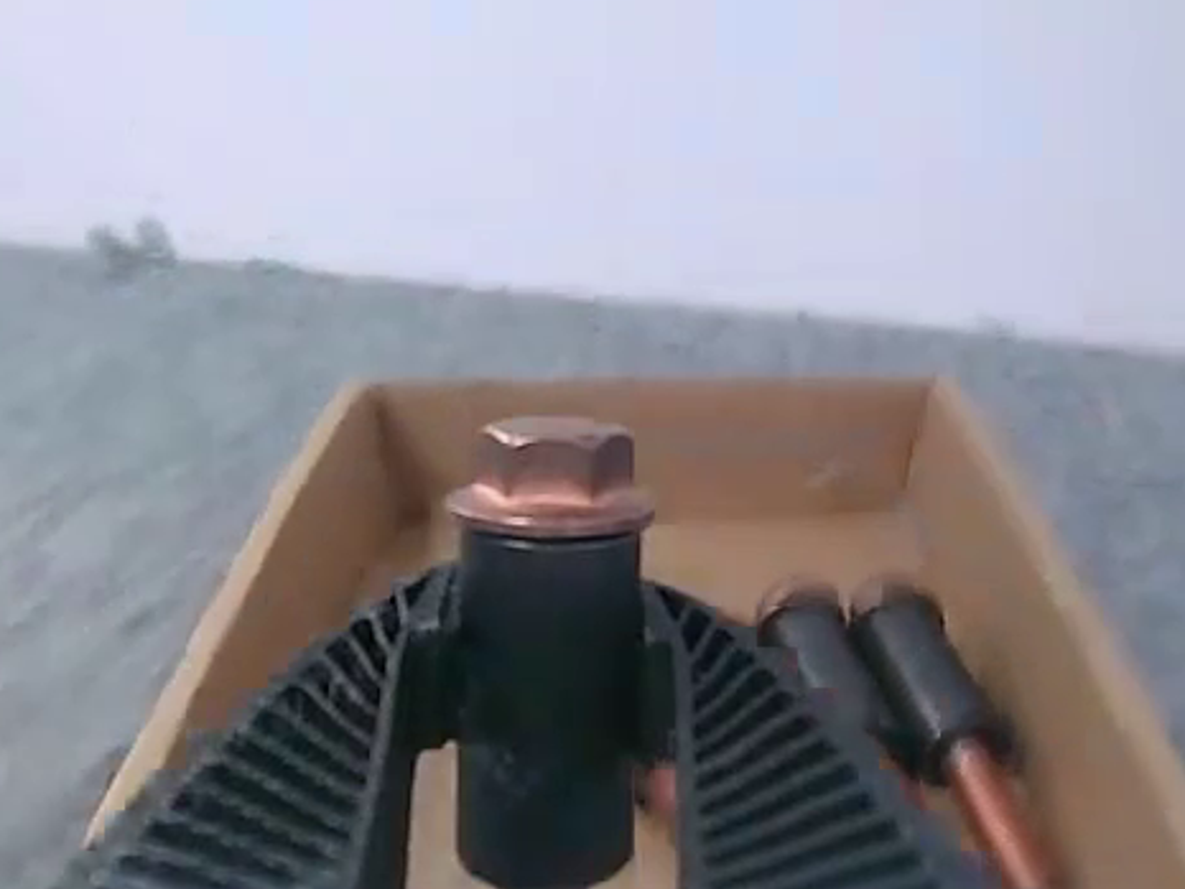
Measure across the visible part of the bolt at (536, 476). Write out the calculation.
True size ≈ 1.7 cm
Edge pixels: (475, 476), (635, 476)
Apparent size = 635 − 475 = 160 px
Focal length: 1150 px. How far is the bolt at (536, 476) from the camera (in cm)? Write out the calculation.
Depth = focal length × true size / apparent size = 1150 × 1.7 / 160 = 12.2 cm
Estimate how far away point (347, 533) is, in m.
0.26
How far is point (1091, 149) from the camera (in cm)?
37.9
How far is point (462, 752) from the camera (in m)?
0.12
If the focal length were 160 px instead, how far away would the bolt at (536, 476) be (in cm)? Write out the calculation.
Depth = focal length × true size / apparent size = 160 × 1.7 / 160 = 1.7 cm
